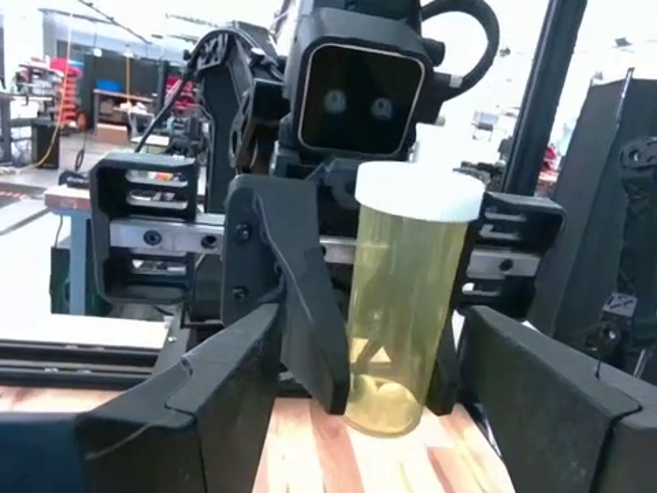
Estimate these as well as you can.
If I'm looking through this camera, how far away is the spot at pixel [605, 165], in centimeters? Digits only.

248.1

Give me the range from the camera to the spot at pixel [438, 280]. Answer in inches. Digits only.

3.9

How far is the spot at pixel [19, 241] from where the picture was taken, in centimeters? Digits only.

310.1

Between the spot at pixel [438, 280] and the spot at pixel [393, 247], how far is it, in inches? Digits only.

0.5

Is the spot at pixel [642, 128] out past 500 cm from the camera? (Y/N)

N

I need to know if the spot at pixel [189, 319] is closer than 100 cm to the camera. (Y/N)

Y

